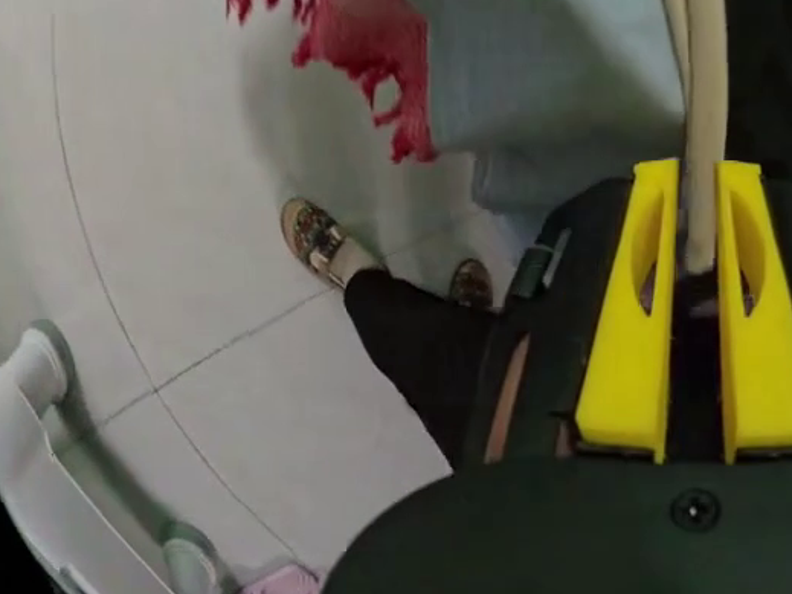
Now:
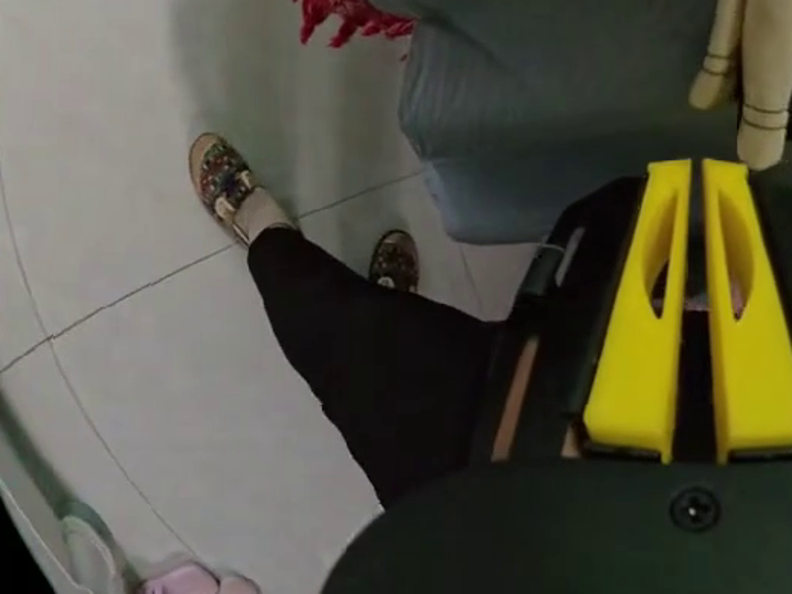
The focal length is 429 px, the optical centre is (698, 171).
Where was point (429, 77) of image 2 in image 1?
[495, 174]
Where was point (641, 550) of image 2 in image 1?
on the gripper
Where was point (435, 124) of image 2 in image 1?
[504, 205]
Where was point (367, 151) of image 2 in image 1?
[437, 195]
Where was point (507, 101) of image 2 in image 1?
[558, 194]
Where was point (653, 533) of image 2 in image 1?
on the gripper
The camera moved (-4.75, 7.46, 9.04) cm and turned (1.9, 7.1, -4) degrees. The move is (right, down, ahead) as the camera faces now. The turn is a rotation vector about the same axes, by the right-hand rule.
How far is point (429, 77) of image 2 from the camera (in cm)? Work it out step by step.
Match in image 1: (495, 174)
Lens distortion: too large to triangulate
Depth by eye ≈ 29.5 cm
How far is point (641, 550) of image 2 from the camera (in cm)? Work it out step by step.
Match in image 1: it moves with the camera, so can't triangulate
Depth by eye ≈ 4.0 cm
